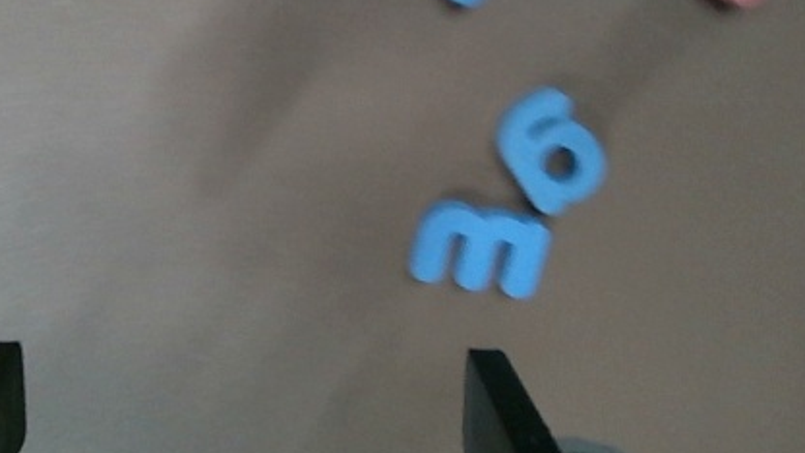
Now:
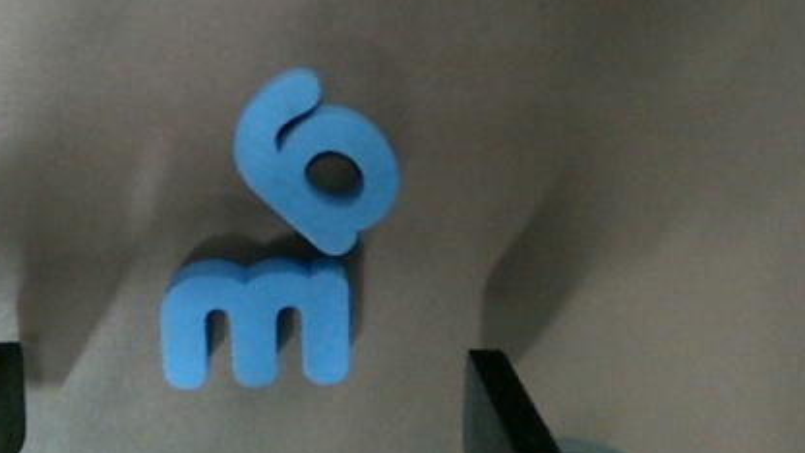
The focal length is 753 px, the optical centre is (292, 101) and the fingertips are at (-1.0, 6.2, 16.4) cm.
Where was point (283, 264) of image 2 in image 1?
[509, 213]
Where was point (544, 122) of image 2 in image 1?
[705, 160]
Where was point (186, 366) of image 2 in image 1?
[427, 267]
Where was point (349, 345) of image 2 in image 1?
[540, 276]
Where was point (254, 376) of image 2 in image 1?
[470, 282]
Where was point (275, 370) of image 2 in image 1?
[485, 281]
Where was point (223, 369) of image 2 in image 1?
[450, 273]
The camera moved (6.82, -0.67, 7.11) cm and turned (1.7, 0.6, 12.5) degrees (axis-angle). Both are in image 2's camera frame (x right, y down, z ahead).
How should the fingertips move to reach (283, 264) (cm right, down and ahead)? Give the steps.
In image 1: (509, 213)
Lens distortion: small
Without the rotation = (509, 213) rotated by (-1.7, -0.6, -12.5) degrees = (523, 186)
Shift in x = 523 - 283 = 240 px
Pixels from centre = 523 - 292 = 231 px
Depth = (focal length * move right - pixels from centre * move ahead) / shift = (753 * 6.82 - 231 * 7.11) / 240 = (5135.46 - 1642.41) / 240 = 3493.05 / 240 = 14.6 cm
Right of the camera = (x - centre x) * depth / focal length = (283 - 292) * 14.6 / 753 = -0.2 cm
Down from the camera = (y - centre y) * depth / focal length = (264 - 101) * 14.6 / 753 = 3.2 cm
From the fingertips = (right, down, depth) - fingertips = (-0.2, 3.2, 14.6) - (-1.0, 6.2, 16.4) = (0.8, -3.0, -1.8) cm
Is that point where the fingertips would close? no
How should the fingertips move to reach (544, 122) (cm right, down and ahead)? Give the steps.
In image 1: (705, 160)
Lens distortion: small
Without the rotation = (705, 160) rotated by (-1.7, -0.6, -12.5) degrees = (701, 92)
Shift in x = 701 - 544 = 157 px
Pixels from centre = 701 - 292 = 409 px
Depth = (focal length * move right - pixels from centre * move ahead) / shift = (753 * 6.82 - 409 * 7.11) / 157 = (5135.46 - 2907.99) / 157 = 2227.47 / 157 = 14.2 cm
Right of the camera = (x - centre x) * depth / focal length = (544 - 292) * 14.2 / 753 = 4.8 cm
Down from the camera = (y - centre y) * depth / focal length = (122 - 101) * 14.2 / 753 = 0.4 cm
From the fingertips = (right, down, depth) - fingertips = (4.8, 0.4, 14.2) - (-1.0, 6.2, 16.4) = (5.8, -5.8, -2.2) cm
Is that point where the fingertips would close? no
